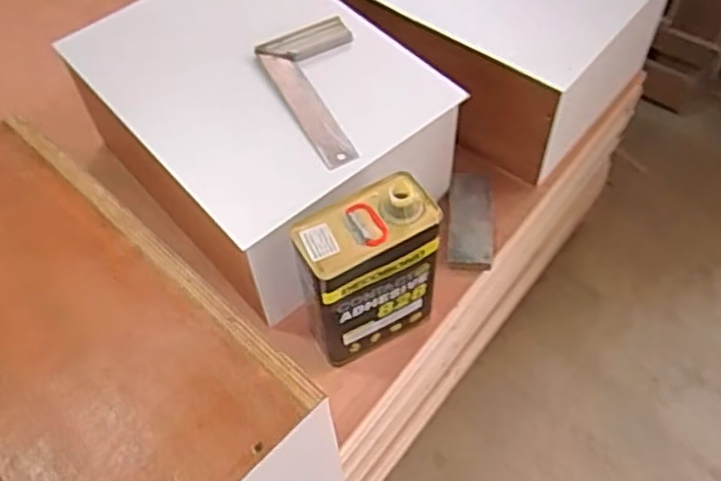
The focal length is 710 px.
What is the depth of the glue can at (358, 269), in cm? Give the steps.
Endpoints: (305, 290), (442, 216)
Actual size ≈ 20.2 cm
Size in pixels = sqrt((442 - 305)^2 + (290 - 216)^2) = 156 px
Distance = focal length * actual size / size in pixels = 710 * 20.2 / 156 = 91.9 cm
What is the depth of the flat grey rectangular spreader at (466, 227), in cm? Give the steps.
Endpoints: (473, 174), (469, 270)
Actual size ≈ 14.9 cm
Size in pixels = sqrt((473 - 469)^2 + (270 - 174)^2) = 96 px
Distance = focal length * actual size / size in pixels = 710 * 14.9 / 96 = 110.2 cm
